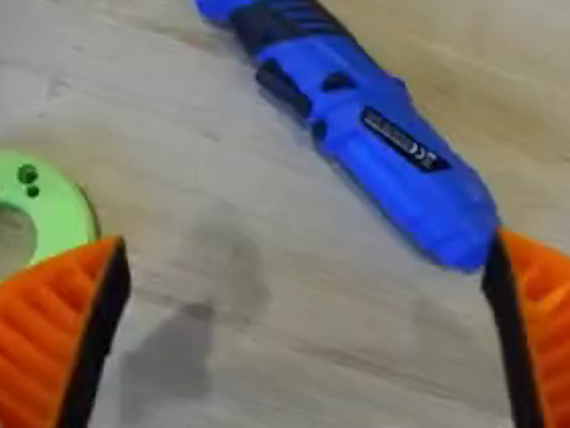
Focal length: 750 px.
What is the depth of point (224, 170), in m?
0.394
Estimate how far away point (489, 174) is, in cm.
41.4
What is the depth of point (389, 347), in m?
0.386
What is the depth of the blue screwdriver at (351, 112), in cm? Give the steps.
Real size ≈ 5.2 cm
Opposite edges: (316, 147), (391, 75)
Size in the image = sqrt((391 - 316)^2 + (147 - 75)^2) = 104 px
Distance = focal length * real size / size in the image = 750 * 5.2 / 104 = 37.5 cm
